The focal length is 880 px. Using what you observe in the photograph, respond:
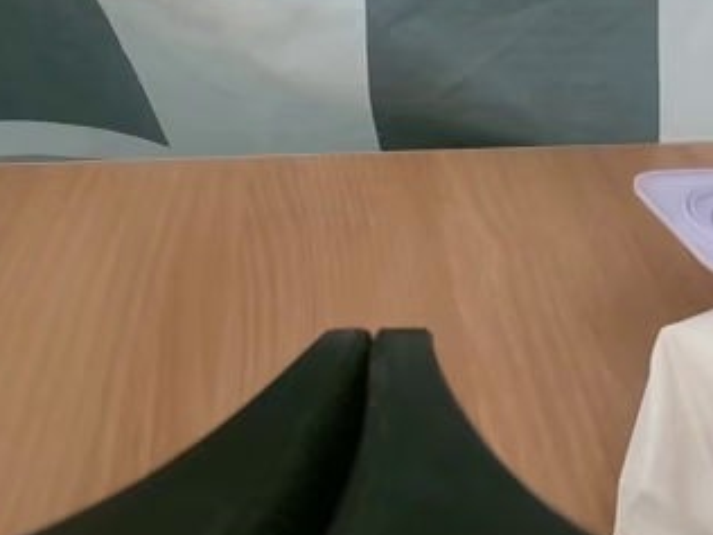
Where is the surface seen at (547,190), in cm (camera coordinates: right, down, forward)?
(9.4, -3.7, 42.2)

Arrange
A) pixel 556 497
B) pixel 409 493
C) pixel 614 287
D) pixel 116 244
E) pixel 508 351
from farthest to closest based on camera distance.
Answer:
pixel 116 244 > pixel 614 287 > pixel 508 351 > pixel 556 497 > pixel 409 493

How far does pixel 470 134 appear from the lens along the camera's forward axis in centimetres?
46.3

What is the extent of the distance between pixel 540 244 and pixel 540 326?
0.055 m

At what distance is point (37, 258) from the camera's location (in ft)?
1.279

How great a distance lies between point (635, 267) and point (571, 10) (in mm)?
152

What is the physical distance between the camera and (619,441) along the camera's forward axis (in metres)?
0.294

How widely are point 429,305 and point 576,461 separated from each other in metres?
0.093

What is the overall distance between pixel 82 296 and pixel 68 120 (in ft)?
0.535

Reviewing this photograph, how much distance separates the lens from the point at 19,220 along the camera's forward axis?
1.361 ft

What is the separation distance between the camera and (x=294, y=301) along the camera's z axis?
361mm

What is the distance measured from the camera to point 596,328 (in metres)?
0.340

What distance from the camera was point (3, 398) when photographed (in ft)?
1.064

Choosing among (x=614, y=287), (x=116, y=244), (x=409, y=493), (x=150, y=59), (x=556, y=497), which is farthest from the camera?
(x=150, y=59)

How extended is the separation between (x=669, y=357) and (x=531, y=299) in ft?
0.418

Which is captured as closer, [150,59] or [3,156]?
[150,59]

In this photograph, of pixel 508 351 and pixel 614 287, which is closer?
pixel 508 351

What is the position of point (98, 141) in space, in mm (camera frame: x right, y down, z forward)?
(-139, -70, 498)

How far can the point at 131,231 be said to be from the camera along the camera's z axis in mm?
403

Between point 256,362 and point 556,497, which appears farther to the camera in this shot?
point 256,362

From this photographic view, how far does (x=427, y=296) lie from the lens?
0.360 metres

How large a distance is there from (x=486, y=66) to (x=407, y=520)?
40.3 centimetres

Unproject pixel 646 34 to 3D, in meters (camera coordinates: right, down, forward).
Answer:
(0.154, -0.124, 0.445)
